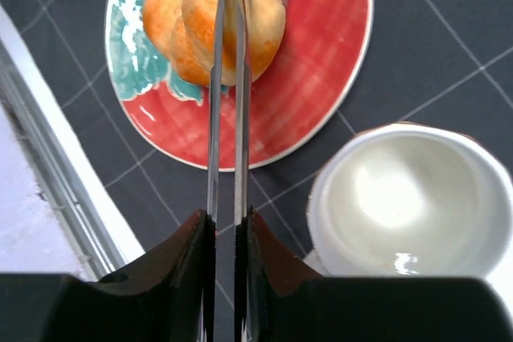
* **gripper advance to level with the plate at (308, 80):** 12.8 cm
* **the grey placemat at (438, 64) from gripper fingertips:** 18.4 cm
* **forward TCP travel left to the white cup:** 5.7 cm
* **left or right from the fingertips to the plate:** right
* **the knotted roll from gripper fingertips:** 13.8 cm
* **sideways move to the white cup:** 12.5 cm right
